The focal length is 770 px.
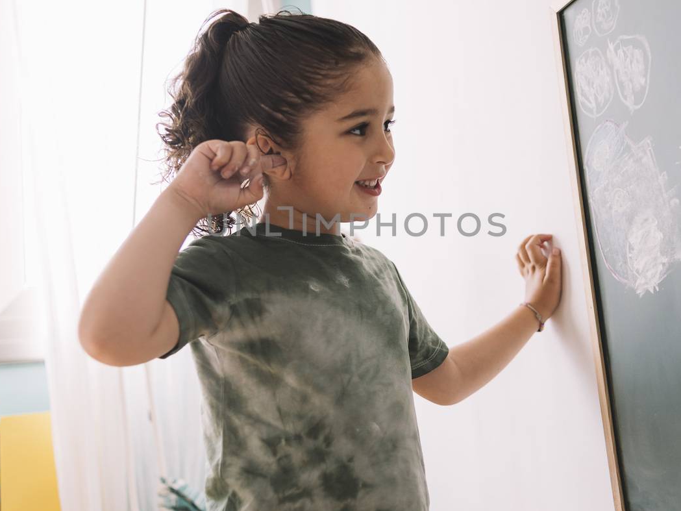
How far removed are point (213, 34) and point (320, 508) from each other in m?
0.56

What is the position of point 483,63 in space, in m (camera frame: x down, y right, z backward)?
(-0.26, 0.19, -1.03)

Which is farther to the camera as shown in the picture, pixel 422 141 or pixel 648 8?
pixel 422 141

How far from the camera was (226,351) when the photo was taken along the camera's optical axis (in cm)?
79

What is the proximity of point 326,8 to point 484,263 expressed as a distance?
92cm

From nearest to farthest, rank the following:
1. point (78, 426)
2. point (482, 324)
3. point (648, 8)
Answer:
point (648, 8) < point (482, 324) < point (78, 426)

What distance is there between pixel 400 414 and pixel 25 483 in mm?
1106

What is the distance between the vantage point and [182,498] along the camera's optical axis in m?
1.52

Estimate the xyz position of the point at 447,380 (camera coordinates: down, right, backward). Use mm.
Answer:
(157, 135, -978)

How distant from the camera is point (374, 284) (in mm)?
884

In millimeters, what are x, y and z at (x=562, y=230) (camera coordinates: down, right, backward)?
(-28, 255, -880)

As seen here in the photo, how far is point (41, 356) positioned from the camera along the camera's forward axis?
1.75m

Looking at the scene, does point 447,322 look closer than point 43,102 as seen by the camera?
Yes

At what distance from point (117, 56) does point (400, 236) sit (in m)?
0.76

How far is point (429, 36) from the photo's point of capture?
4.02 ft

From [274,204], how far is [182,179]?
0.16 metres

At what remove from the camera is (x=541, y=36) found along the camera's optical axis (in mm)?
878

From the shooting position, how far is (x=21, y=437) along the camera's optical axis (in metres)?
1.64

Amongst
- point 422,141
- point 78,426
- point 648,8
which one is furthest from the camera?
point 78,426

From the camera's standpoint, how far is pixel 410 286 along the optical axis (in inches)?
56.0

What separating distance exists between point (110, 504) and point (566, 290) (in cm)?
109

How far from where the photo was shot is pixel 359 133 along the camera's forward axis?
2.84 ft

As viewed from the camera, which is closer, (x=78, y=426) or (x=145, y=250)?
(x=145, y=250)
